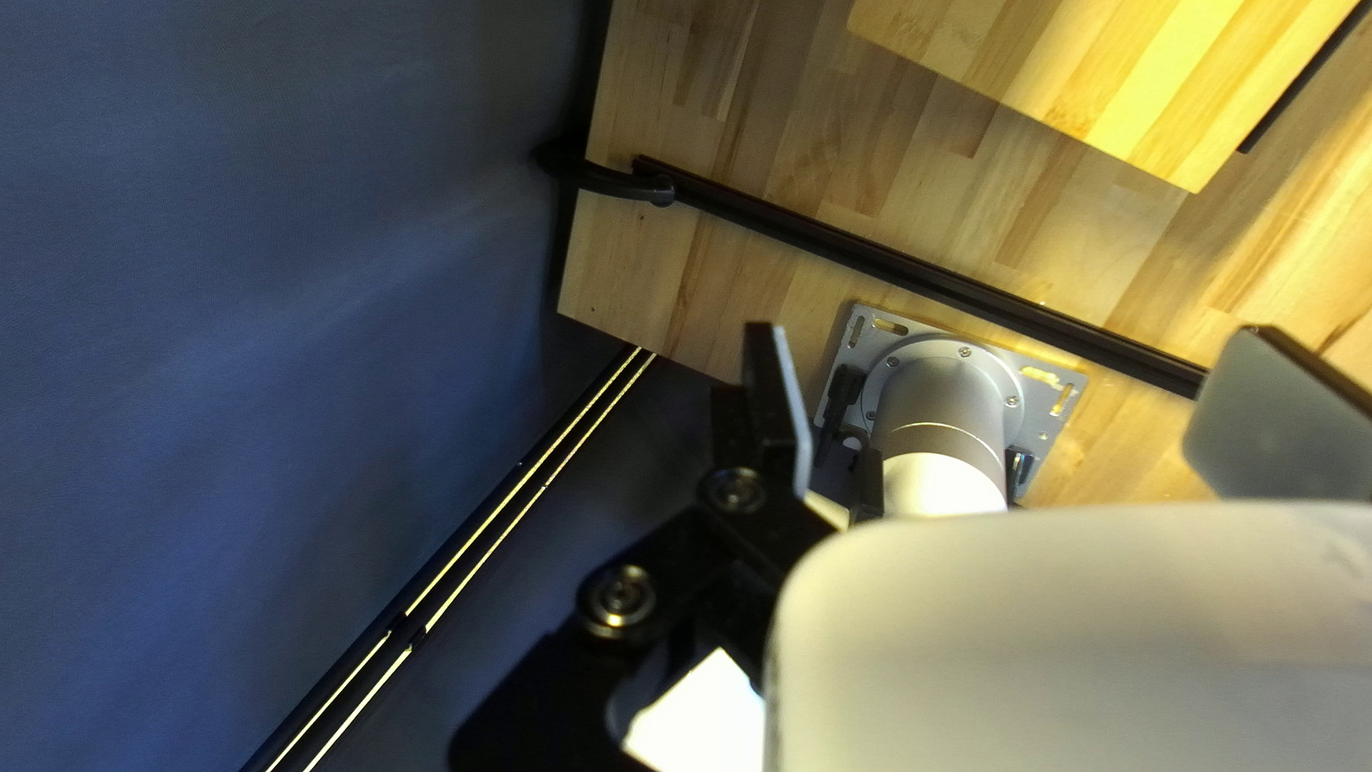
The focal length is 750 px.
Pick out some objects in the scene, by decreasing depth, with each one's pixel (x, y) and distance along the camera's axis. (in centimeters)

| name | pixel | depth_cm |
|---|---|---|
| black clamp | [559, 158] | 60.3 |
| black metal rail | [311, 729] | 57.5 |
| light wooden board | [775, 100] | 56.0 |
| black metal rail | [1099, 345] | 55.3 |
| light wooden board | [1170, 89] | 34.8 |

